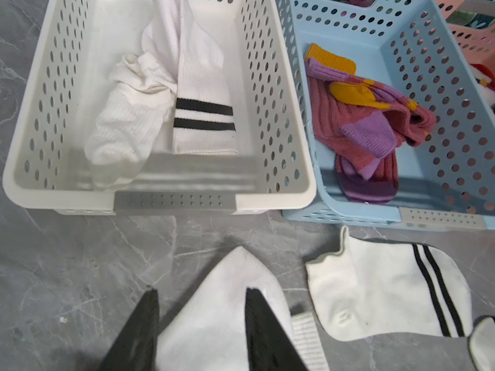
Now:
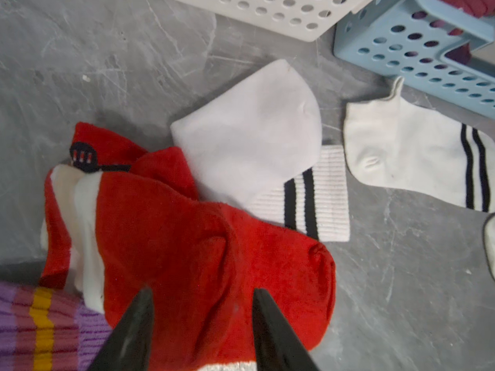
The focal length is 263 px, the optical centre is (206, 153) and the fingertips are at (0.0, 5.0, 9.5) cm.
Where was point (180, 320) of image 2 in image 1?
out of view
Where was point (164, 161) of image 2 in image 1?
out of view
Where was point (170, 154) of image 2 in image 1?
out of view
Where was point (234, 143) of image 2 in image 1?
[210, 348]
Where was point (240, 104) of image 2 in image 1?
[208, 302]
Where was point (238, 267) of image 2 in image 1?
out of view
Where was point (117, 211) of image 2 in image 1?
out of view
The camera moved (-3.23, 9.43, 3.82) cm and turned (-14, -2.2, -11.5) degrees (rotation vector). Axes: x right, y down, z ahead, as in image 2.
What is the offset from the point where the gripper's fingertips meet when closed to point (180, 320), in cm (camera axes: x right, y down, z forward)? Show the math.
Match in image 1: out of view, so can't triangulate
Estimated depth ≈ 11.5 cm
Right of the camera ≈ -1.1 cm
Down from the camera ≈ 6.8 cm
Offset = (right, down, depth) - fingertips = (-1.1, 6.8, 11.5) - (0.0, 5.0, 9.5) = (-1.1, 1.8, 2.0) cm
Would the fingertips close on that exact spot? no
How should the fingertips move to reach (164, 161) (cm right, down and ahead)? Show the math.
Match in image 1: out of view, so can't triangulate
Estimated depth ≈ 15.7 cm
Right of the camera = (x - centre x) * depth / focal length = (164 - 206) * 15.7 / 263 = -2.5 cm
Down from the camera = (y - centre y) * depth / focal length = (161 - 153) * 15.7 / 263 = 0.5 cm
Offset = (right, down, depth) - fingertips = (-2.5, 0.5, 15.7) - (0.0, 5.0, 9.5) = (-2.5, -4.5, 6.2) cm
Would the fingertips close on that exact spot? no
